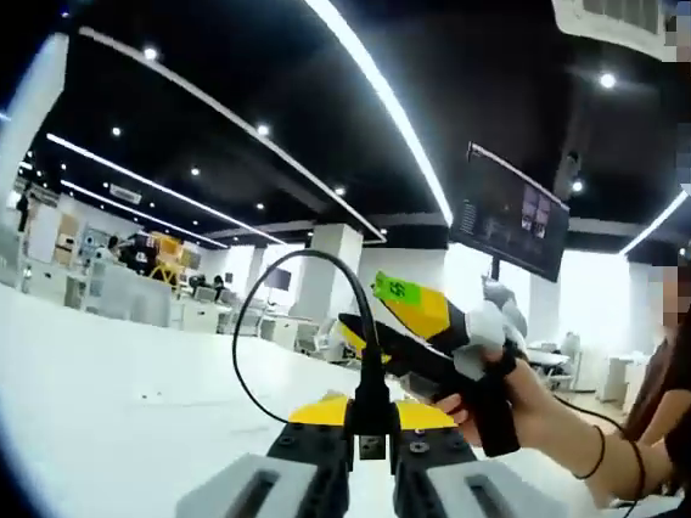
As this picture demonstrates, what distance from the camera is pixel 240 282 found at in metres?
6.373

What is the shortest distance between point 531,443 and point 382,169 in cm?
350.1

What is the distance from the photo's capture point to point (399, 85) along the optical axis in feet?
6.341

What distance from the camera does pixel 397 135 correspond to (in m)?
2.622

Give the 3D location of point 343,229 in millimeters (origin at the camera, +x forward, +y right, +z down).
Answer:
(4782, -36, -557)

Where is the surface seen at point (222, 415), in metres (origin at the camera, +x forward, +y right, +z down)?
(0.309, -0.198, 0.236)

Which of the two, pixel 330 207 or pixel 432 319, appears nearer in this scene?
pixel 432 319

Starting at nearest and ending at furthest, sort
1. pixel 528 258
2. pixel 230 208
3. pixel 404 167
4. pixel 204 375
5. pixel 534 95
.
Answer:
pixel 204 375, pixel 528 258, pixel 534 95, pixel 404 167, pixel 230 208

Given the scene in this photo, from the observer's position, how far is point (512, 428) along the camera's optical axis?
13.6cm

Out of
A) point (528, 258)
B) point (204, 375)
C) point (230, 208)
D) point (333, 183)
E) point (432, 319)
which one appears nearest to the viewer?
point (432, 319)

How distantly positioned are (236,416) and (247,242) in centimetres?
687.8

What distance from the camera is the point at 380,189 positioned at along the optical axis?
383.1cm

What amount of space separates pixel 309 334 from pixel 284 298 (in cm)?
256.7

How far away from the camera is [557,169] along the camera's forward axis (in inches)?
84.42

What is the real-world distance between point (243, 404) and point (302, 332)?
127.72 inches

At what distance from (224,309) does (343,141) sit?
236.1cm

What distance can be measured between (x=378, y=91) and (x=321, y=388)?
1.947m

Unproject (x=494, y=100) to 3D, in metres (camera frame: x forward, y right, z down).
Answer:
(1.728, 1.321, -1.501)

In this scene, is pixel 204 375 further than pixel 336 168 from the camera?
No

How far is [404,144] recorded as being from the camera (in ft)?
9.003

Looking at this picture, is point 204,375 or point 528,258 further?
point 528,258

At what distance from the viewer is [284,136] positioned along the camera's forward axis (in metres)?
2.940

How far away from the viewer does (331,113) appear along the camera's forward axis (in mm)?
2463
